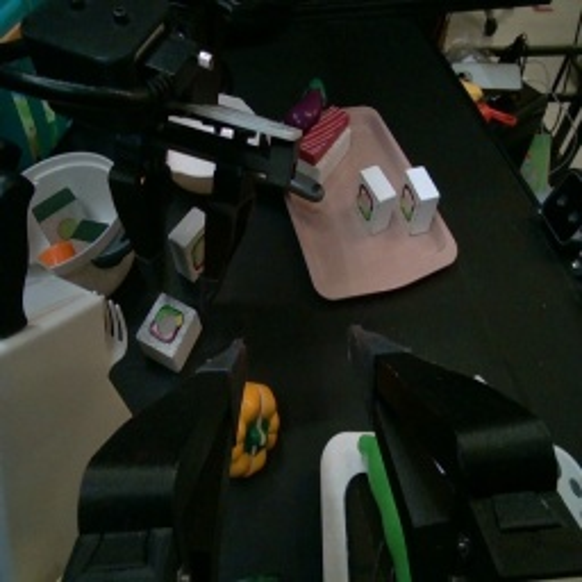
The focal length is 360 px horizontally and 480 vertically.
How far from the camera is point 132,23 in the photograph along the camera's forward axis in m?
0.153

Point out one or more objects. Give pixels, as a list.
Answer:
- yellow pepper [258,428]
- pink tray [364,269]

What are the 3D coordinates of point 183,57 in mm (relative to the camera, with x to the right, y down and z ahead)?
(-51, -82, 165)

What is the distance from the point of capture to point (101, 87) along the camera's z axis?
15.0 cm

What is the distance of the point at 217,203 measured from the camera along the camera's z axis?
8.39 inches

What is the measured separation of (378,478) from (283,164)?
17.6 cm

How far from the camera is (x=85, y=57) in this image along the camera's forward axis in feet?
0.470

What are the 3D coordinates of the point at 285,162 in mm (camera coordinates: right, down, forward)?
(-4, -52, 189)

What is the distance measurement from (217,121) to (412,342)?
0.251 metres

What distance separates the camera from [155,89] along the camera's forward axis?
0.514 ft

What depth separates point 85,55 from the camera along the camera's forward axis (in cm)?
14.3

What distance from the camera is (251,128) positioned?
18.8cm

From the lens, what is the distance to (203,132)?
189mm

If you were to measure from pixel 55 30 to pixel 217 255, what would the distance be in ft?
0.389
